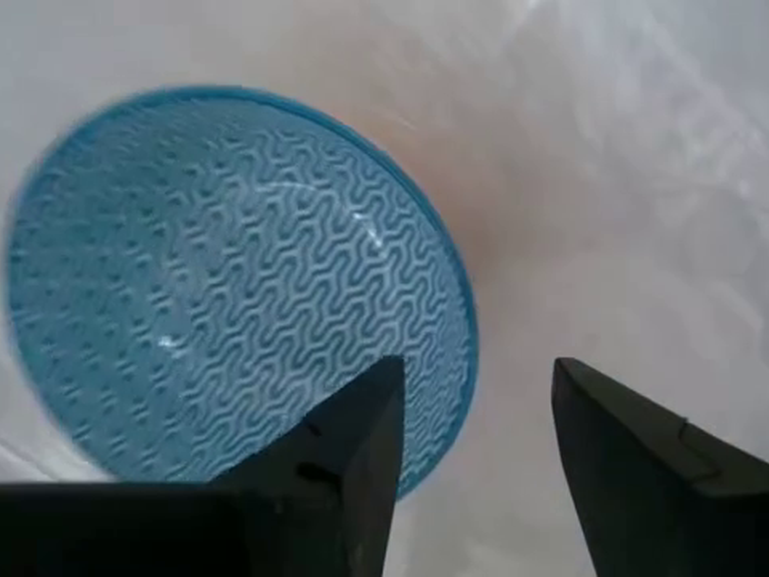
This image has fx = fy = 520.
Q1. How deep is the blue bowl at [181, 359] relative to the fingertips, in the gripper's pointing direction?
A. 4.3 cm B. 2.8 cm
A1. B

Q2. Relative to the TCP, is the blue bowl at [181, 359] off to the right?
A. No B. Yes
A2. A

